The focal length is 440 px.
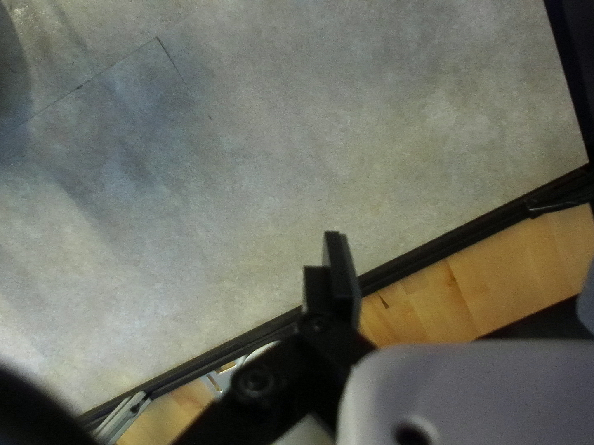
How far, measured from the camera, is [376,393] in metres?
0.071

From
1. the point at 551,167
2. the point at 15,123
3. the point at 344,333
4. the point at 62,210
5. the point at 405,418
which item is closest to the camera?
the point at 405,418

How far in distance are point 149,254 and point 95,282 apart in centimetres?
6.7

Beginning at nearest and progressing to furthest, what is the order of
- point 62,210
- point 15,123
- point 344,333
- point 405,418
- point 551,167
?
point 405,418 < point 344,333 < point 15,123 < point 62,210 < point 551,167

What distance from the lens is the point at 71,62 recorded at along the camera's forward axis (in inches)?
14.33

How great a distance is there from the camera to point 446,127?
1.374 ft

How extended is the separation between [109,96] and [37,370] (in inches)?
12.93

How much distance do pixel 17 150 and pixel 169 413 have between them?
13.56 inches

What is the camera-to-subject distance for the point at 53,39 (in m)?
0.356

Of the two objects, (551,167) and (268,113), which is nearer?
(268,113)

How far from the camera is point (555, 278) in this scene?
502mm

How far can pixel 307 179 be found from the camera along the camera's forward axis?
16.74 inches

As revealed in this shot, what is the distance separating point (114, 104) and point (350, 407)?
0.379 meters

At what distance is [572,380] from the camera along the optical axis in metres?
0.073

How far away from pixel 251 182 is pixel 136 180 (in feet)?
0.360

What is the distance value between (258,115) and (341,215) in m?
0.130

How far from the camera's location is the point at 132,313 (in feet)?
1.530

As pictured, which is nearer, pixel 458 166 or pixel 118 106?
pixel 118 106

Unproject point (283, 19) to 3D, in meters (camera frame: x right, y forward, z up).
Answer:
(-0.012, 0.368, 0.172)

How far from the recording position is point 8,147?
38.6cm

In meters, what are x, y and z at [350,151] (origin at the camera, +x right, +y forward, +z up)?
(0.050, 0.419, 0.067)

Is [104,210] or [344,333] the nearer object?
[344,333]

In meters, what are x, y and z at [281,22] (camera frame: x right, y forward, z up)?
(-0.014, 0.369, 0.170)
